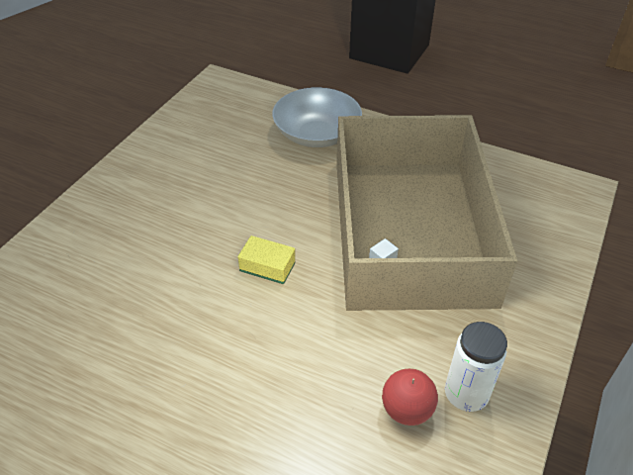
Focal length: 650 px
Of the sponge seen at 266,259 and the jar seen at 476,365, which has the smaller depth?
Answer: The jar
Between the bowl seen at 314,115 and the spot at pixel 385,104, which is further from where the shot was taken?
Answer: The spot at pixel 385,104
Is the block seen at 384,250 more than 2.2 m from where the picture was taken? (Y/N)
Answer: N
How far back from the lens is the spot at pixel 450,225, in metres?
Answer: 1.22 m
